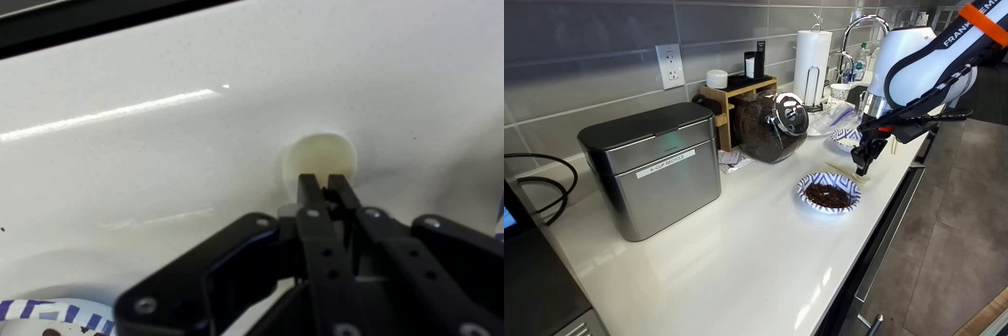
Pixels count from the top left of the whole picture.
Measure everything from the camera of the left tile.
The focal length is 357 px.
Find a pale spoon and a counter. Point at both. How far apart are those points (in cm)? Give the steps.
Pale spoon: at (323, 153), depth ≈ 17.4 cm
Counter: at (111, 181), depth ≈ 18.8 cm
Difference across the image ≈ 11.0 cm
Depth difference = 18.8 - 17.4 = 1.4 cm
Total distance = √(difference across the image² + depth difference²) = √(11.0² + 1.4²) = 11.1 cm
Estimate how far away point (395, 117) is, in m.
0.174
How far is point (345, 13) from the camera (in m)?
0.157
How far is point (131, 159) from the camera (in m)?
0.183
